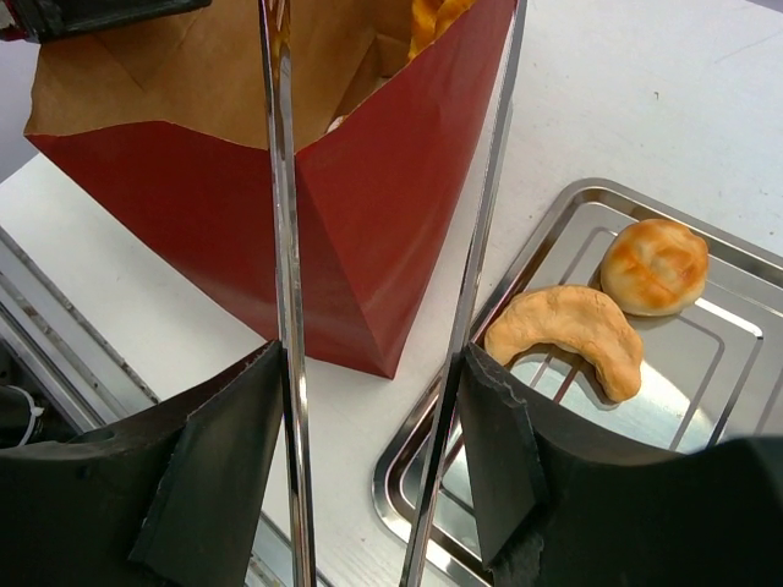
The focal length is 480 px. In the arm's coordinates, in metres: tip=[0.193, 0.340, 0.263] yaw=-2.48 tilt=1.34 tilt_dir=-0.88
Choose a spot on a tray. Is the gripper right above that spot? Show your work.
Tray: at (713, 366)
Going straight down, the gripper lands at: (425, 461)
Gap right in the image ≈ 0.225 m
Gap up in the image ≈ 0.067 m
Image right, in the arm's axes = (cos(yaw), sin(yaw)) = (cos(-2.48), sin(-2.48)) = (-0.789, -0.614)
Image up, in the arm's axes = (-sin(yaw), cos(yaw)) = (0.614, -0.789)
Move = gap right × image right + gap up × image up = 0.225 × (-0.789, -0.614) + 0.067 × (0.614, -0.789) = (-0.136, -0.191) m
Goal = tip + move = (0.193, 0.340) + (-0.136, -0.191) = (0.057, 0.149) m
Length of the move = √((-0.136)² + (-0.191)²) = 0.234 m
Lined up (within 0.02 m)? 0.234 ≥ 0.02, so no
